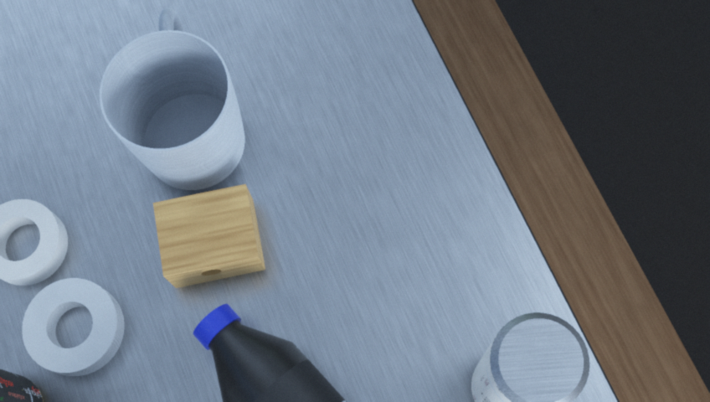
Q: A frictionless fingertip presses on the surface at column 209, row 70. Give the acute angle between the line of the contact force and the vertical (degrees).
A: 87
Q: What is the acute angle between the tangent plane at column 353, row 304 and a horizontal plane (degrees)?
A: 0
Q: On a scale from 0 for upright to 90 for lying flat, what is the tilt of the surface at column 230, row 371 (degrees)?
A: 51
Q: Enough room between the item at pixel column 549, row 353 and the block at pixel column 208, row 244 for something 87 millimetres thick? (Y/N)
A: Y
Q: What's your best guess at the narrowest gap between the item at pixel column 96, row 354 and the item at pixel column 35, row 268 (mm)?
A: 13
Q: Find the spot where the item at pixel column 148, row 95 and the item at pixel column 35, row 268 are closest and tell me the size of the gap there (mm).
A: 72
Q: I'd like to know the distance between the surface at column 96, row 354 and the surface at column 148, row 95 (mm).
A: 185
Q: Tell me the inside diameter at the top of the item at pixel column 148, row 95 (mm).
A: 81
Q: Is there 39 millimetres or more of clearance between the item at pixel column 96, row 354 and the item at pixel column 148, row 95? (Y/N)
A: Y
